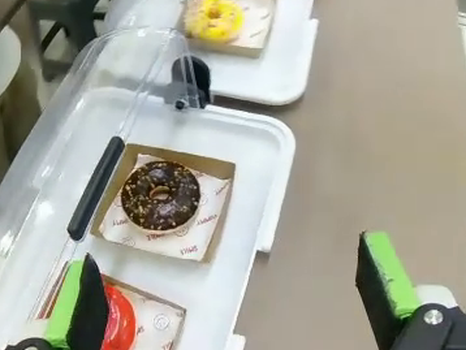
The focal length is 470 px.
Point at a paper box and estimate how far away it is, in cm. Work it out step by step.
Pixel: (194, 241)
Opposite edges: (152, 251), (175, 151)
Span in the image = √((175 − 152)² + (251 − 151)²) = 103 px
True span ≈ 12.8 cm
Distance = focal length × true span ÷ span in the image = 470 × 12.8 ÷ 103 = 58.4 cm
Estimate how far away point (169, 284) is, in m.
0.503
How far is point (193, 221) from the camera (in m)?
0.546
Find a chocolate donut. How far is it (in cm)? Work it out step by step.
Pixel: (159, 194)
Opposite edges: (121, 196), (199, 196)
Span in the image = 199 − 121 = 78 px
True span ≈ 9.1 cm
Distance = focal length × true span ÷ span in the image = 470 × 9.1 ÷ 78 = 54.8 cm
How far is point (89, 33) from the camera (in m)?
1.748
